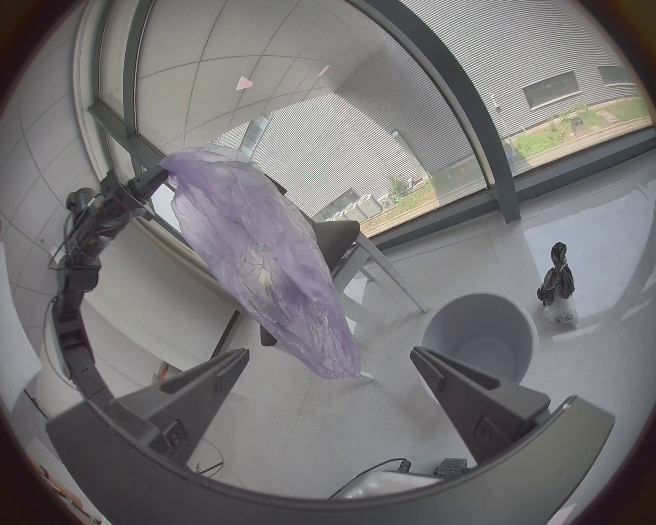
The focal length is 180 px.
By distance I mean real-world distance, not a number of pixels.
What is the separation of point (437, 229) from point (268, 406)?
4.377 feet

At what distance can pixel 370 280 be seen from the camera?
2.984 ft

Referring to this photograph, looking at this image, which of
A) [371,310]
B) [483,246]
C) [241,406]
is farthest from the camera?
[241,406]

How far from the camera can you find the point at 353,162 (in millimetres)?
685

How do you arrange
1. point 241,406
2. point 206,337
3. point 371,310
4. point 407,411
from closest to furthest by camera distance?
point 407,411 < point 371,310 < point 241,406 < point 206,337

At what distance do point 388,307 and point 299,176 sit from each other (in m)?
0.751

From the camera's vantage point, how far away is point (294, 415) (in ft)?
2.246

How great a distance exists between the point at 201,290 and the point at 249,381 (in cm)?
155.7

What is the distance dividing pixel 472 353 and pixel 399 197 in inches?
26.19

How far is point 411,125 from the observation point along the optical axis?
0.488 metres

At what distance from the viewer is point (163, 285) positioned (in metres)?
1.772

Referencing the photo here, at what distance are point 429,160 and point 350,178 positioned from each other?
34.8cm

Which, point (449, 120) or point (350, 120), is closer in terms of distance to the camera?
point (449, 120)

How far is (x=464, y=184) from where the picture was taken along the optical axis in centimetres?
56.9

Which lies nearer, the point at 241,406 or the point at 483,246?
the point at 483,246

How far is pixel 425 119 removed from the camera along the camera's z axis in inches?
17.76

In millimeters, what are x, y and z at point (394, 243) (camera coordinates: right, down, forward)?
(357, -101, 889)

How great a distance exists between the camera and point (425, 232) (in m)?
0.756

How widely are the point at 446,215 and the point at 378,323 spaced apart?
1.810 feet

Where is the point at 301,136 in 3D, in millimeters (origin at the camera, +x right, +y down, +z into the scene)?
(-108, -544, 657)

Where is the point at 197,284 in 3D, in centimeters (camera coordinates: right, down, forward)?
(-177.1, 28.6, 208.4)

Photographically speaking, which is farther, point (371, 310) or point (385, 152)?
point (371, 310)

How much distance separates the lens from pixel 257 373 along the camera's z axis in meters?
1.185
